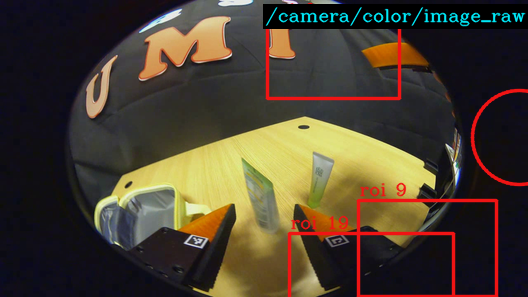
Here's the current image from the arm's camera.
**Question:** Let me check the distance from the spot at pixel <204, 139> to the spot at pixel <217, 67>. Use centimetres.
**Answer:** 35.1 cm.

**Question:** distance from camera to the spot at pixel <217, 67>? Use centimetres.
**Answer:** 39.0 cm.

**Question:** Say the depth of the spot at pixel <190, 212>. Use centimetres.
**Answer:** 18.9 cm.

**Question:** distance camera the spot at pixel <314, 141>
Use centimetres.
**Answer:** 46.2 cm.

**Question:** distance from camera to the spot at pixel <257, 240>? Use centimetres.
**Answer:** 17.6 cm.

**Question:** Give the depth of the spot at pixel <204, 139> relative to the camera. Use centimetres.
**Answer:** 54.4 cm.

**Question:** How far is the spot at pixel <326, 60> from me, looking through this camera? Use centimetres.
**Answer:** 54.7 cm.

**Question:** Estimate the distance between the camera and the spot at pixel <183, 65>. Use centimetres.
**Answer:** 32.2 cm.

